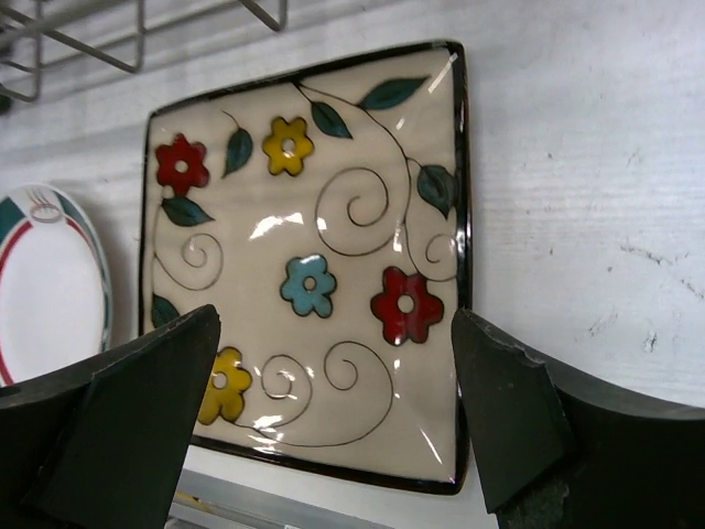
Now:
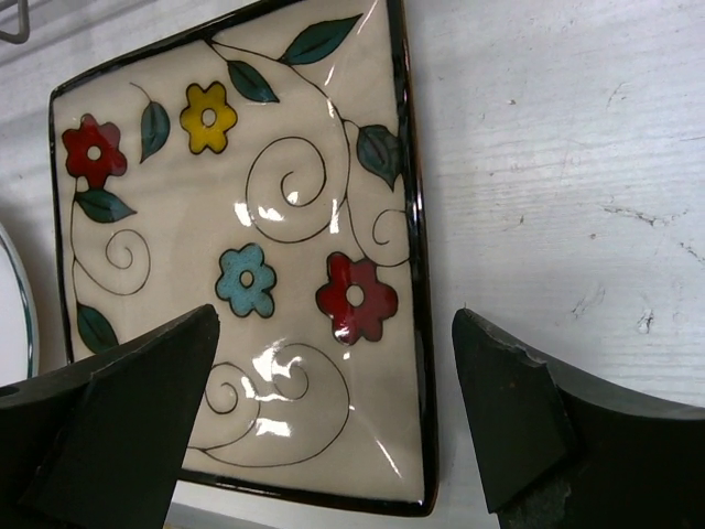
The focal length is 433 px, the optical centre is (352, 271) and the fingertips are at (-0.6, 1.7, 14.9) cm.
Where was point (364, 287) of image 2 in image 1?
[414, 297]
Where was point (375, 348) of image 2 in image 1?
[419, 349]
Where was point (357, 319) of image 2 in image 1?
[406, 323]
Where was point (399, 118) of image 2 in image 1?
[456, 161]
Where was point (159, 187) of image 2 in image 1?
[237, 200]
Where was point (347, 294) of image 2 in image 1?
[399, 302]
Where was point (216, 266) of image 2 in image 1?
[282, 271]
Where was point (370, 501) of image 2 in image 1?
[406, 480]
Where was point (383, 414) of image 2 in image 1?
[424, 405]
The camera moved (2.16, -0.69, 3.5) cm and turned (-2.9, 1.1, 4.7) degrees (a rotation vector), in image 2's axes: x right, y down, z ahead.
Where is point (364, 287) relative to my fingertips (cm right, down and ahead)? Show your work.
Match in image 1: (414, 297)
Lens distortion: small
Corrected for the turn = (414, 297) rotated by (2.9, -1.1, -4.7) degrees = (406, 270)
Disparity in x = 406 − 364 = 42 px
Pixels from centre = 406 − 352 = 54 px
Depth = (focal length × move right − pixels from centre × move ahead) ÷ disparity = (433 × 2.16 − 54 × 3.5) ÷ 42 = (935.28 − 189) ÷ 42 = 746.28 ÷ 42 = 17.8 cm
Right of the camera = (x − centre x) × depth ÷ focal length = (364 − 352) × 17.8 ÷ 433 = 0.5 cm
Down from the camera = (y − centre y) × depth ÷ focal length = (287 − 271) × 17.8 ÷ 433 = 0.7 cm
Offset = (right, down, depth) − fingertips = (0.5, 0.7, 17.8) − (-0.6, 1.7, 14.9) = (1.1, -1.0, 2.9) cm
Between the fingers? no
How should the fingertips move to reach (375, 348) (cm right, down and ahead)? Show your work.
Match in image 1: (419, 349)
Lens distortion: small
Corrected for the turn = (419, 349) rotated by (2.9, -1.1, -4.7) degrees = (415, 321)
Disparity in x = 415 − 375 = 40 px
Pixels from centre = 415 − 352 = 63 px
Depth = (focal length × move right − pixels from centre × move ahead) ÷ disparity = (433 × 2.16 − 63 × 3.5) ÷ 40 = (935.28 − 220.5) ÷ 40 = 714.78 ÷ 40 = 17.9 cm
Right of the camera = (x − centre x) × depth ÷ focal length = (375 − 352) × 17.9 ÷ 433 = 1.0 cm
Down from the camera = (y − centre y) × depth ÷ focal length = (348 − 271) × 17.9 ÷ 433 = 3.2 cm
Offset = (right, down, depth) − fingertips = (1.0, 3.2, 17.9) − (-0.6, 1.7, 14.9) = (1.6, 1.5, 3.0) cm
Between the fingers? no
